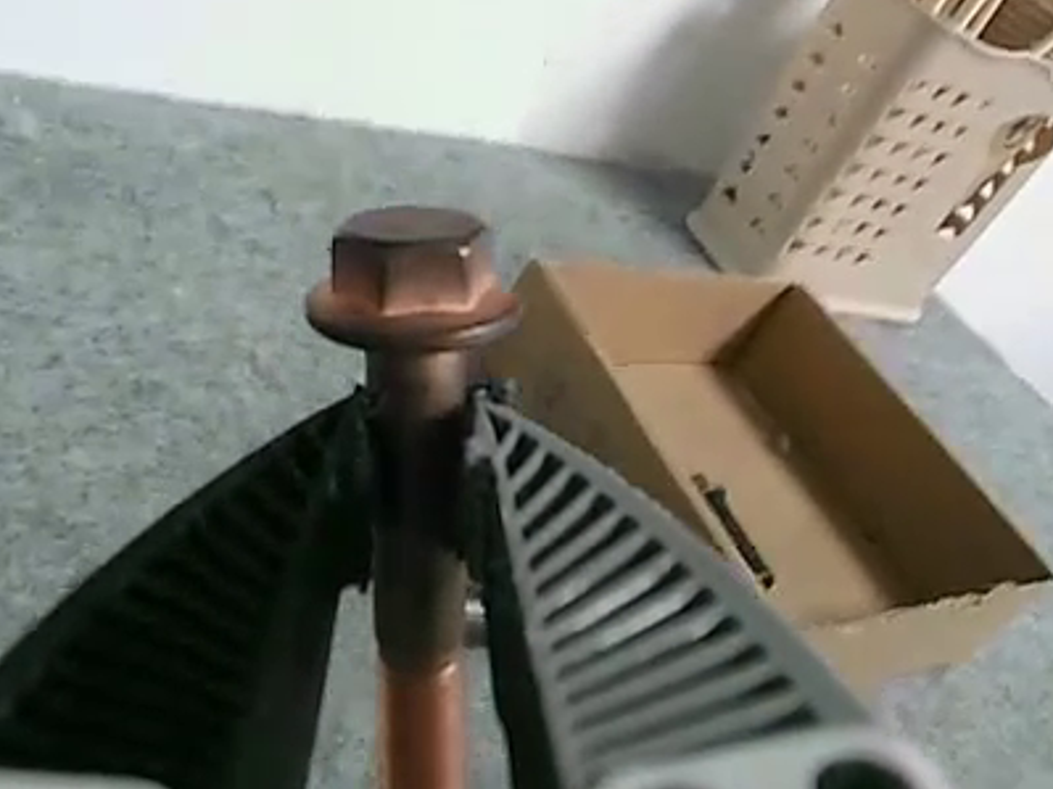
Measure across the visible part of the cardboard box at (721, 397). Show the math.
Actual span ≈ 19.4 cm
Edges: (562, 264), (999, 630)
Apparent span = √((999 − 562)² + (630 − 264)²) = 570 px
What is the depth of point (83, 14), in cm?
45.6
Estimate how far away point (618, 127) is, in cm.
64.0
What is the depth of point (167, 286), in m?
0.400
